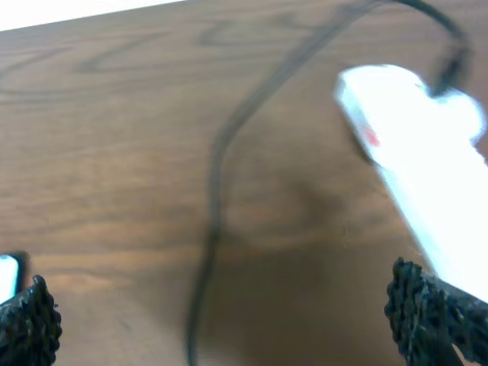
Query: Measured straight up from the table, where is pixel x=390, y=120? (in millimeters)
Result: around 57 mm
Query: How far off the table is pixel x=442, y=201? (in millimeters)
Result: around 26 mm
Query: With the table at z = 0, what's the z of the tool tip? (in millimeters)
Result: around 129 mm
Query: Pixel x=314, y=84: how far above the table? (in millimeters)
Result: around 0 mm
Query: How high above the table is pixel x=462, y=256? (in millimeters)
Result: around 26 mm
